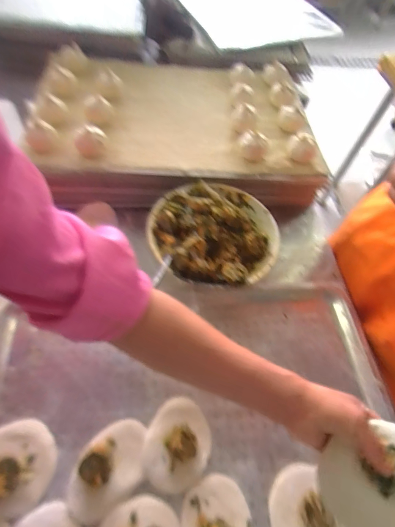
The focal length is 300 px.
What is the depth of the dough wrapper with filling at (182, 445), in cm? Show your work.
Opposite edges: (177, 396), (177, 494)
True span: about 12.6 cm
Apparent span = 494 - 396 = 98 px
Distance from the camera = focal length * true span / apparent span = 300 * 12.6 / 98 = 38.6 cm
